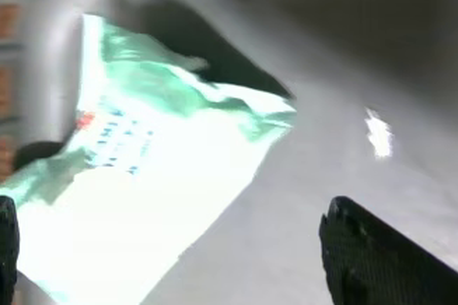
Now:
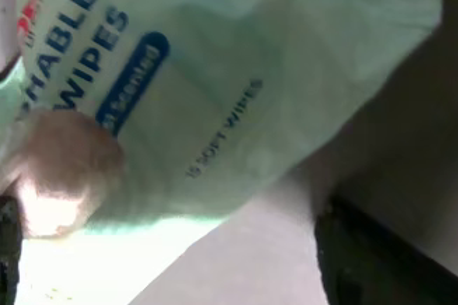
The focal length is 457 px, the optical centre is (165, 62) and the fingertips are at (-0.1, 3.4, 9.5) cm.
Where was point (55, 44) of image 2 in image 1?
[104, 135]
